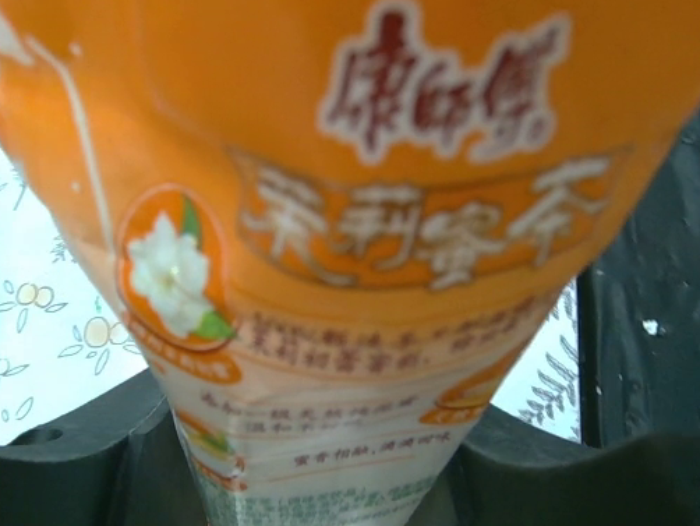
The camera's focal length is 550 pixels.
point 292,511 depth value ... 78 millimetres
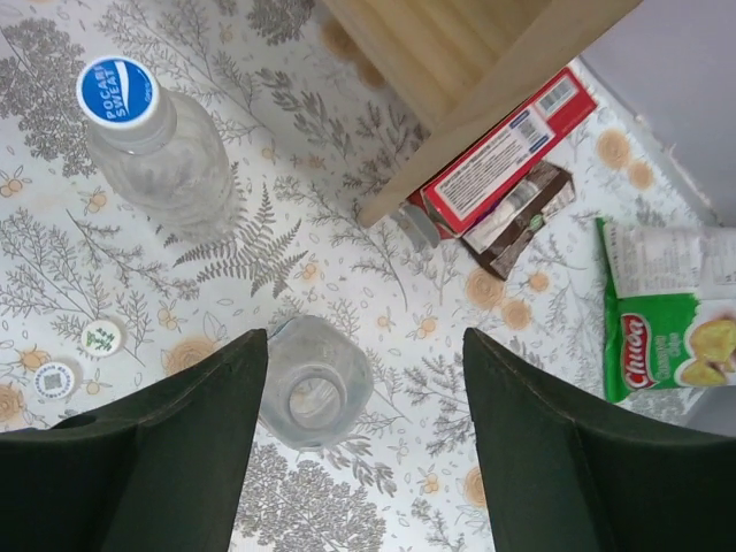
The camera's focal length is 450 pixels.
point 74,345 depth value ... 351 millimetres
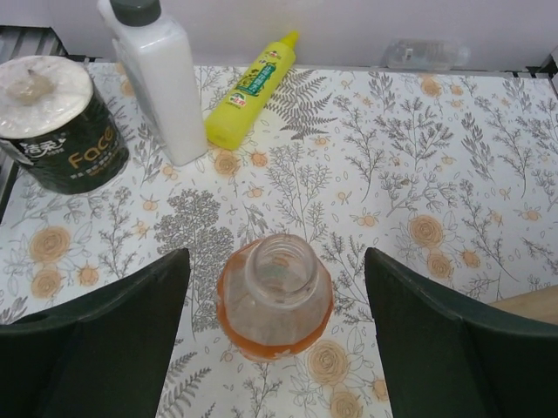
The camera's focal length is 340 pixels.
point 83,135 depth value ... 314 millimetres
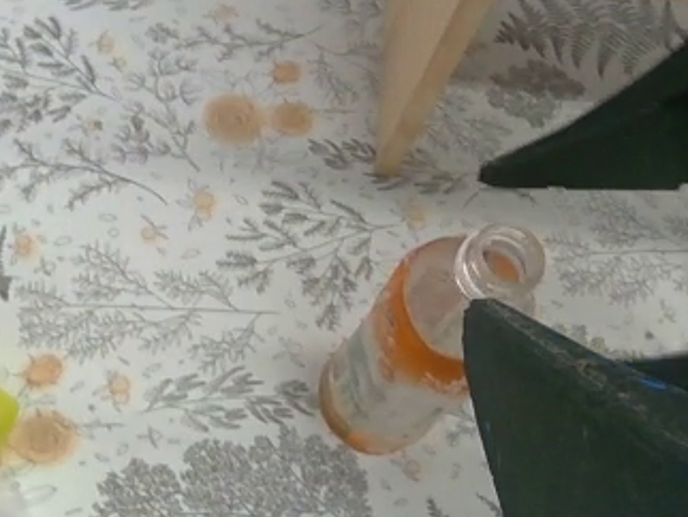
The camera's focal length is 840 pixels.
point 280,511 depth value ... 471 millimetres
